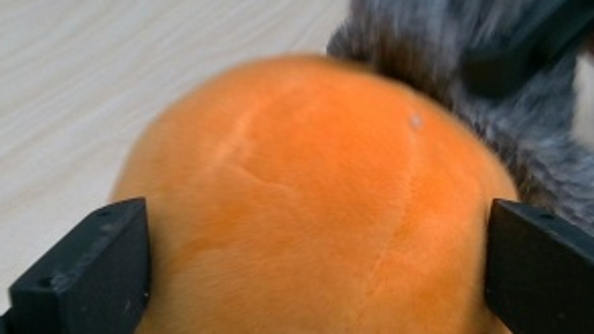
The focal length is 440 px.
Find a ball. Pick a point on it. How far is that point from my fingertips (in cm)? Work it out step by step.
Where the fingertips would meet: pixel (315, 223), depth ≈ 11.4 cm
Ball: pixel (315, 215), depth ≈ 8.7 cm
Ahead = object depth - fingertip depth = 8.7 - 11.4 = -2.7 cm
Right of the fingertips ≈ -0.2 cm
Down from the fingertips ≈ -0.3 cm
Total distance = √(ahead² + right² + down²) = √((-2.7)² + (-0.2)² + (-0.3)²) = 2.7 cm
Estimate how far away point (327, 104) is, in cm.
9.8
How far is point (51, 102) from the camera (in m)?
0.24
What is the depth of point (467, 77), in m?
0.12
